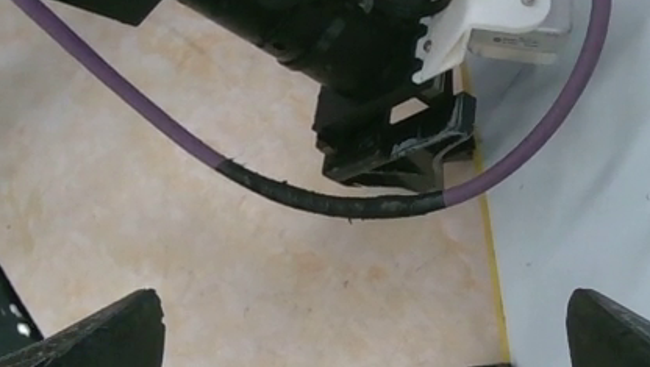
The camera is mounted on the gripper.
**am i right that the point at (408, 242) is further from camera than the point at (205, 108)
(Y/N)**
N

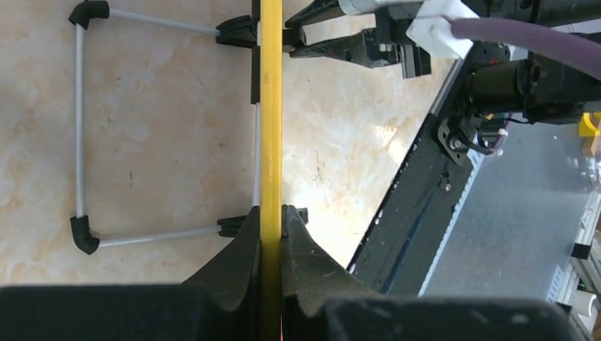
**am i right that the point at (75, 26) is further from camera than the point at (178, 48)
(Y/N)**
N

